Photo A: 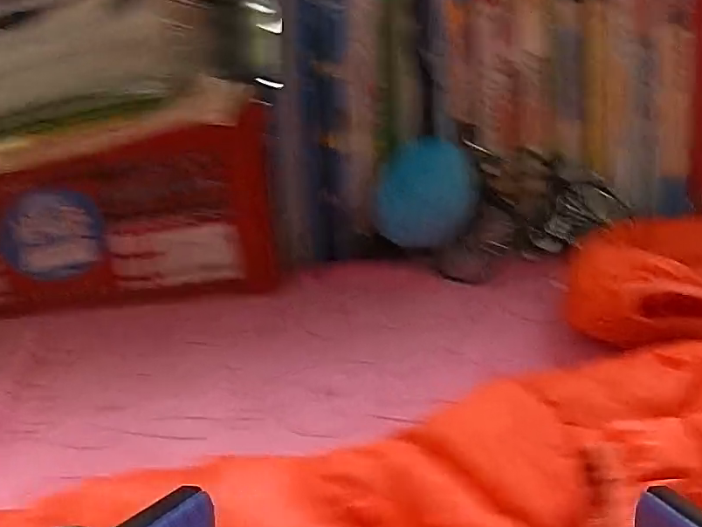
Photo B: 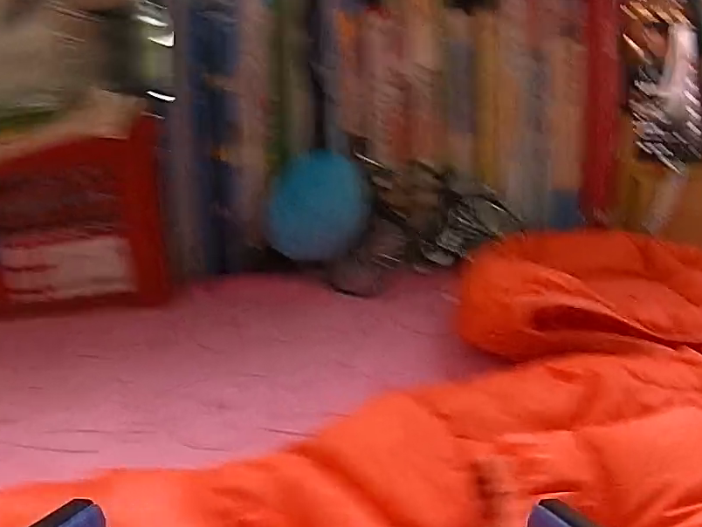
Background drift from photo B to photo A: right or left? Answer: right
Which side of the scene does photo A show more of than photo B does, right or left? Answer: left
